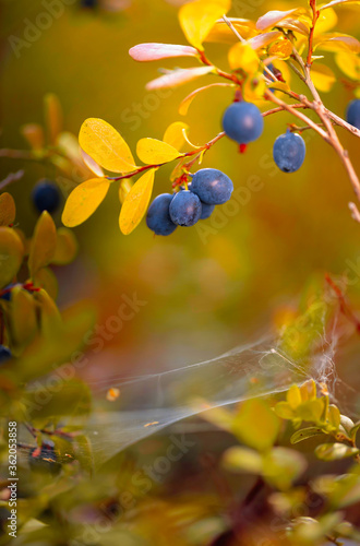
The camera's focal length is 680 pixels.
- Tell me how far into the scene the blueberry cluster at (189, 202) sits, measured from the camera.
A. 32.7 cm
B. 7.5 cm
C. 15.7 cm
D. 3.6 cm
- C.
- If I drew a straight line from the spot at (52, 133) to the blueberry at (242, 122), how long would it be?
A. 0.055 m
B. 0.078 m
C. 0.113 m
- C.
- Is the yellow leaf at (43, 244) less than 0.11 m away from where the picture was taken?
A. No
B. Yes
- A.
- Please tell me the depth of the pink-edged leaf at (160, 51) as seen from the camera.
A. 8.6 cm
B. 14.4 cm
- B.
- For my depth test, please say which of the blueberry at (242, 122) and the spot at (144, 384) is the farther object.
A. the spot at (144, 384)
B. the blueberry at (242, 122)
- A.
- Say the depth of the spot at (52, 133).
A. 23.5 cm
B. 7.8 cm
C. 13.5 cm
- A.
